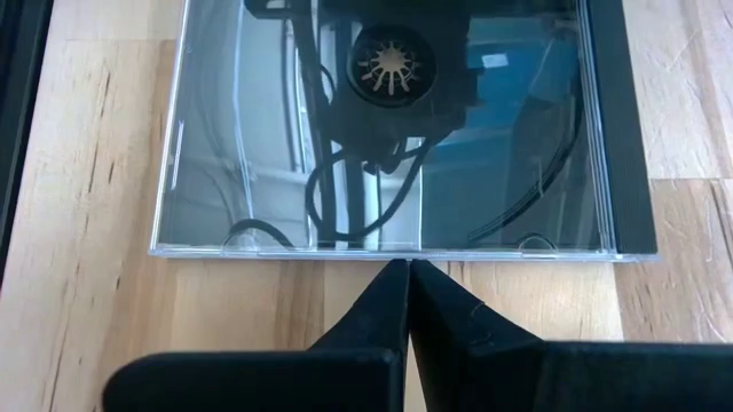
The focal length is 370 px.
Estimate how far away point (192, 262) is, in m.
0.097
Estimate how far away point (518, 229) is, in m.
0.100
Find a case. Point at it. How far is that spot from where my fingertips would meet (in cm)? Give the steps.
Where the fingertips would meet: pixel (403, 271), depth ~ 10.9 cm
Case: pixel (397, 127), depth ~ 10.6 cm
Forward = object depth - fingertip depth = 10.6 - 10.9 = -0.3 cm
Right of the fingertips ~ -0.2 cm
Down from the fingertips ~ -4.1 cm
Total distance = sqrt(forward**2 + right**2 + down**2) = sqrt((-0.3)**2 + (-0.2)**2 + (-4.1)**2) = 4.1 cm
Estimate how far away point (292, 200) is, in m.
0.102
